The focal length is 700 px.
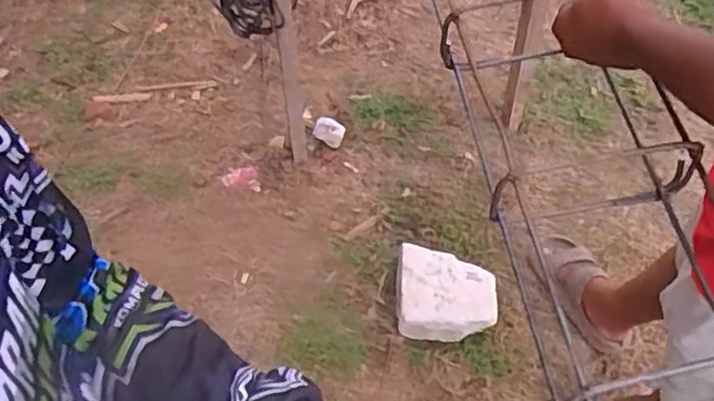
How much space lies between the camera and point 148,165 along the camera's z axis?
1.708 metres

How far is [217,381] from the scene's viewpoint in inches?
16.67

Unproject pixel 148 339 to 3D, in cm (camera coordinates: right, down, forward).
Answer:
(-13.3, 8.8, 44.1)

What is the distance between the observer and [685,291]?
0.793m

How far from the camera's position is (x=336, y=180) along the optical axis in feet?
5.621

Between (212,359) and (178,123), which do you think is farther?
(178,123)

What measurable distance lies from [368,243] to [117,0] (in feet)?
3.442

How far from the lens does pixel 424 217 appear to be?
166.1cm

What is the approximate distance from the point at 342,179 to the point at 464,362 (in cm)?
53.5

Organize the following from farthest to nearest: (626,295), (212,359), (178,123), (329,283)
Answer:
(178,123)
(329,283)
(626,295)
(212,359)

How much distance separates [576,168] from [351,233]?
591 millimetres

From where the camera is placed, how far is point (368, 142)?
69.51 inches

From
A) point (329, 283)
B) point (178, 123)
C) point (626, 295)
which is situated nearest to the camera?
point (626, 295)

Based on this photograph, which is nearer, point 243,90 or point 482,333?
point 482,333

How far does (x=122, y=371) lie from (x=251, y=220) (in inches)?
48.26

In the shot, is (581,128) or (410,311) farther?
(581,128)

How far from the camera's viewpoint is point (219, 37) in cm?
195.5

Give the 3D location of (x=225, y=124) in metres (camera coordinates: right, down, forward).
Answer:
(-0.338, -0.196, 1.791)

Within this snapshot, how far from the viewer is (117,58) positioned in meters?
1.903

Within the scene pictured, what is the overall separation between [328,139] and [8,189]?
1367 mm

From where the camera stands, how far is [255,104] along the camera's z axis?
1.842 m

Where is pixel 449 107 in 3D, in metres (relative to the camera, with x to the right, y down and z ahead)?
(0.245, -0.245, 1.832)

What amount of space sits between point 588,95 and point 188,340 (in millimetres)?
1635
